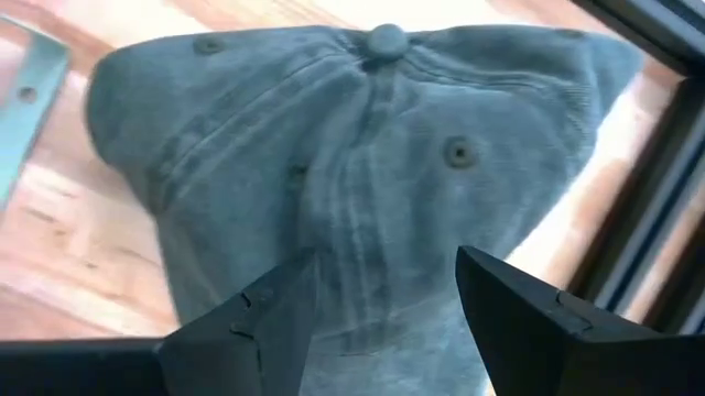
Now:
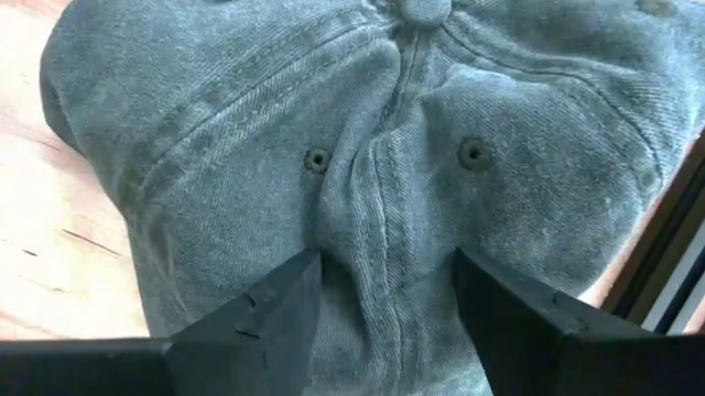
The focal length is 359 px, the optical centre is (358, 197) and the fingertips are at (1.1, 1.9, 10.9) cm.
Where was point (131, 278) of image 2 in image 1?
[165, 281]
